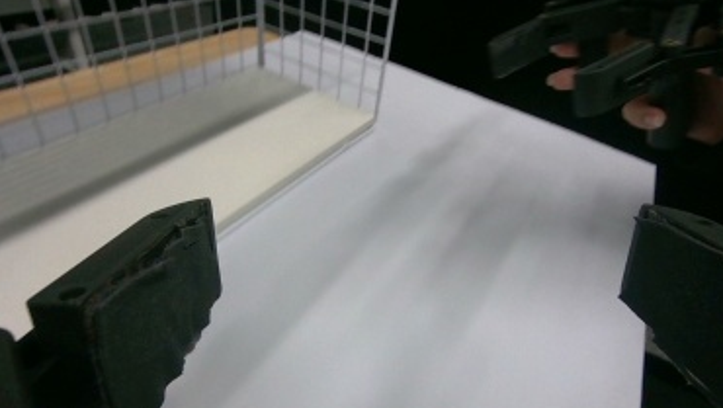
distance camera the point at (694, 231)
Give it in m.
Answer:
Around 0.071m.
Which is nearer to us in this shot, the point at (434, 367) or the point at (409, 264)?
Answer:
The point at (434, 367).
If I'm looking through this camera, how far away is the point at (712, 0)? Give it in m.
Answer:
Around 0.206m.
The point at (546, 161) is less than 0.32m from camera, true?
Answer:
Nope.
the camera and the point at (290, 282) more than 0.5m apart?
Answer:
Nope.
